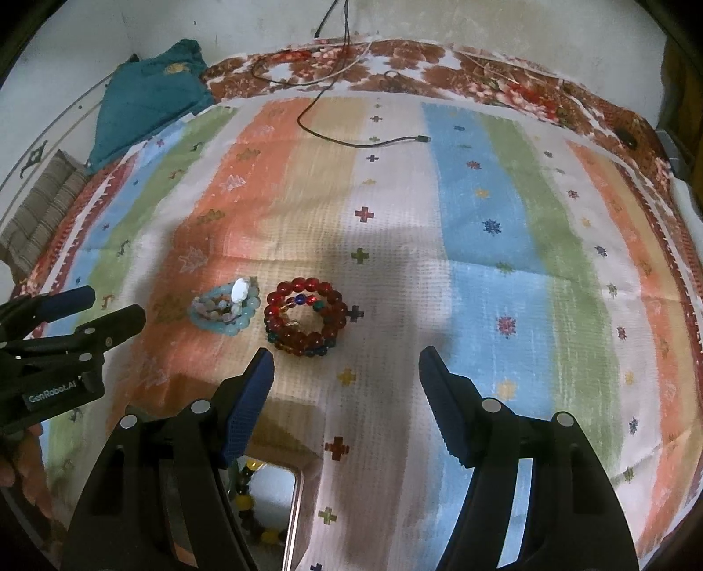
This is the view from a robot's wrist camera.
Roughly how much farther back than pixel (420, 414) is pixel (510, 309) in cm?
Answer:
3.3 cm
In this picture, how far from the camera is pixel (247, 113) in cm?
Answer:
43.6 cm
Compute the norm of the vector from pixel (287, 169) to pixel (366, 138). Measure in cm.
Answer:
12.8 cm
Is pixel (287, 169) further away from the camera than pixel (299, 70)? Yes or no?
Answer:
No
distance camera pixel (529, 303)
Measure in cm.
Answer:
22.0 cm
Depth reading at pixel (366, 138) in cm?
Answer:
35.8 cm
